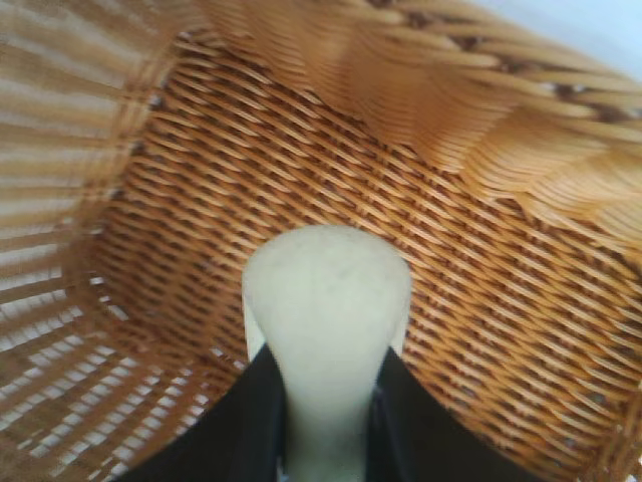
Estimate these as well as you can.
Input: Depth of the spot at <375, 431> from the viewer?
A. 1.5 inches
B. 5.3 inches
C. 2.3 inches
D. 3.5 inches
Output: D.
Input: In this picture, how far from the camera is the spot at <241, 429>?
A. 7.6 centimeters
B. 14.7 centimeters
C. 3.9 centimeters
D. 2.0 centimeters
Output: A.
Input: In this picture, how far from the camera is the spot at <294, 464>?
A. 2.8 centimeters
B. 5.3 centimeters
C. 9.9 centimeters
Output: C.
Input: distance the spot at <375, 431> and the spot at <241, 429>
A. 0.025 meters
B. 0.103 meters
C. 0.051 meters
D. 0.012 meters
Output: A.
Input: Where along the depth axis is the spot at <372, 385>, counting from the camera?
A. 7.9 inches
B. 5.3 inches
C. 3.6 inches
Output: C.
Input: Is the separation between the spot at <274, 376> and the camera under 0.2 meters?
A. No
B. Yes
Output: B.
